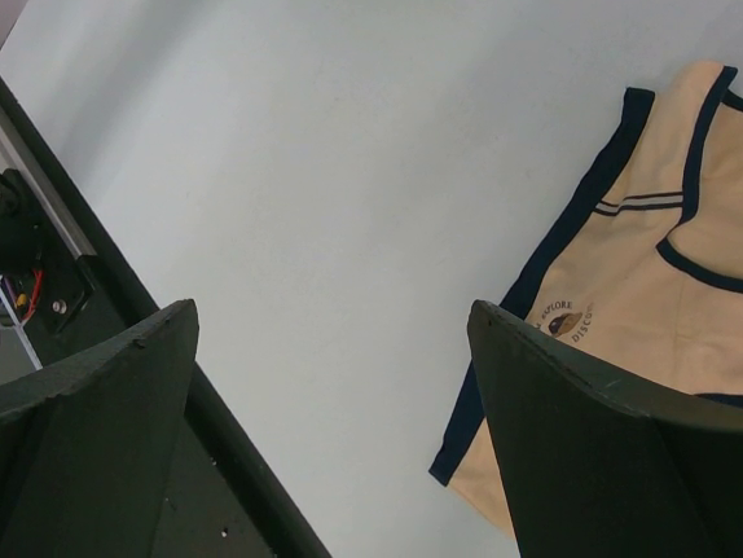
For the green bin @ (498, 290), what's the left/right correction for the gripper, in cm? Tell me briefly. I can't answer that: there isn't a green bin in the photo.
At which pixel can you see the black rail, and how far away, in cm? (86, 286), 50.5 centimetres
